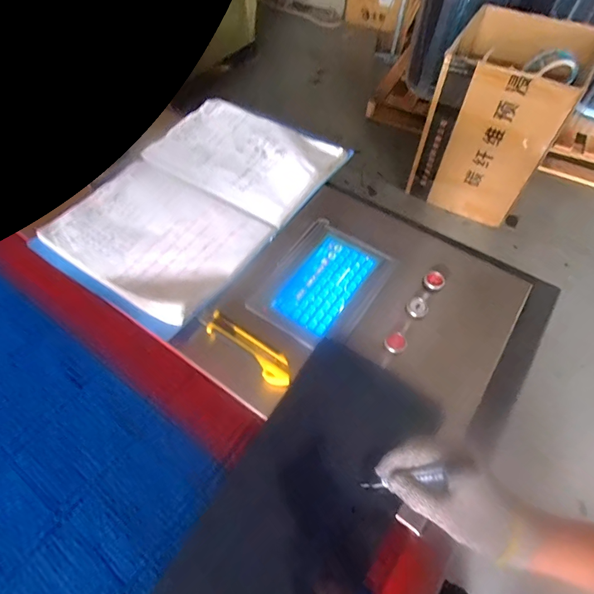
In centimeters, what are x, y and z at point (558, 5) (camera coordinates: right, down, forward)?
(108.1, -120.5, 152.0)

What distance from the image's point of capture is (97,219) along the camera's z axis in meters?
0.613

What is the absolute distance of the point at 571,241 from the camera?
1.501 meters

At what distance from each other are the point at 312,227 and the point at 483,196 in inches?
46.56

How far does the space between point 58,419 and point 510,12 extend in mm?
1870

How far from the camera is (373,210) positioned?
611 millimetres

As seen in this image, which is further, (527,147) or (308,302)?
(527,147)

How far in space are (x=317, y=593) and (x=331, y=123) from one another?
2687 mm

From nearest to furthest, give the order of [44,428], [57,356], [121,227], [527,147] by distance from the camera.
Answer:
[44,428] → [57,356] → [121,227] → [527,147]

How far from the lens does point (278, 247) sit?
572 millimetres

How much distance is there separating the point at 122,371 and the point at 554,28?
1792 millimetres

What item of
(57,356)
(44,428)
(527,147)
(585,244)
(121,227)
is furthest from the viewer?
(585,244)

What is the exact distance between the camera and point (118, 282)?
541mm

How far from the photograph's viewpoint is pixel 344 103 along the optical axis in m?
2.523

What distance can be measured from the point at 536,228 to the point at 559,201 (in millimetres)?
303

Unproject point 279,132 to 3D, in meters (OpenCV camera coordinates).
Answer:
(-0.034, -0.319, 0.711)

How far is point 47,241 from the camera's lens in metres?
0.587

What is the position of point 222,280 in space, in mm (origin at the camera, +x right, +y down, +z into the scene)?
(-109, -25, 533)

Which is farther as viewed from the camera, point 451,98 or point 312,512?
point 451,98

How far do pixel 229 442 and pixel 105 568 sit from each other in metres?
0.165

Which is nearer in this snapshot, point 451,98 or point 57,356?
point 57,356

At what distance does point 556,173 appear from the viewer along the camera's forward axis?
1.725 metres

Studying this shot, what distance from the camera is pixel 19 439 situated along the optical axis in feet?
1.462
